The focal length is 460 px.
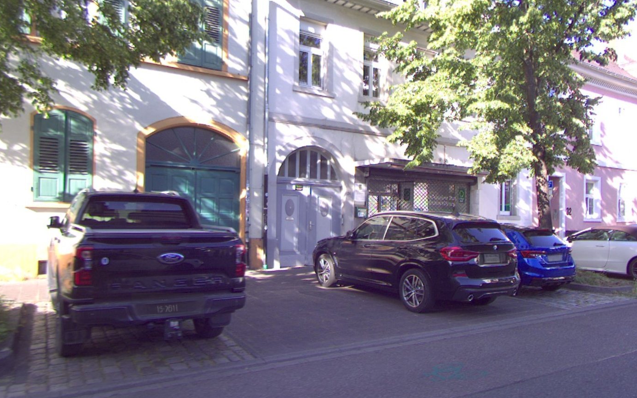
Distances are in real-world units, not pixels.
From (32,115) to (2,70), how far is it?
3429 millimetres

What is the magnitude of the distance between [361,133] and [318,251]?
19.1 ft

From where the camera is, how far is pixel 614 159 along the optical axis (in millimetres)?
23437

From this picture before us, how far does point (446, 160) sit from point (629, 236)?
17.7 ft

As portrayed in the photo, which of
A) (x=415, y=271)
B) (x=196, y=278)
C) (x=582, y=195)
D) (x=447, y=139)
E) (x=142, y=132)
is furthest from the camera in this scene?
(x=582, y=195)

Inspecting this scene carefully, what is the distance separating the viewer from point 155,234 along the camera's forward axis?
445cm

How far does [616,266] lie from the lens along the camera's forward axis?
1259cm

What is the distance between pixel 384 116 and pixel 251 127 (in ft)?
12.3

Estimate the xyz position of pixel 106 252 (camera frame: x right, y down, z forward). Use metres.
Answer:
(-1.99, 0.49, 4.22)

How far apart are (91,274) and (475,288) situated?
5.69 m

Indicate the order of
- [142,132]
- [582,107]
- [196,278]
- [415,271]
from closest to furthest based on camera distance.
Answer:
[196,278] → [415,271] → [142,132] → [582,107]

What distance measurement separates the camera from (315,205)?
14.4 metres

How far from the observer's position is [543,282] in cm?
1041

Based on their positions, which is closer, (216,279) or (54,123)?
(216,279)

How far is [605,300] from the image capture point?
8.94 m

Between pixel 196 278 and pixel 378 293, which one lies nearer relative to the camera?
pixel 196 278

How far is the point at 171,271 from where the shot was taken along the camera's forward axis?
15.0 feet

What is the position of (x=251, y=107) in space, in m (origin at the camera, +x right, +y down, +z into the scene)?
(-1.90, -2.48, 12.93)

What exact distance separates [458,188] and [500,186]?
2783 mm

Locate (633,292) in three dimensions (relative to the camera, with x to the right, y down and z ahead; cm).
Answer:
(679, 194, 991)

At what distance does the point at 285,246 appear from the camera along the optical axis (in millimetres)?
13745

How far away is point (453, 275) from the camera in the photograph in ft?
23.7

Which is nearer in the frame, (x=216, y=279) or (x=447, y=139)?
(x=216, y=279)
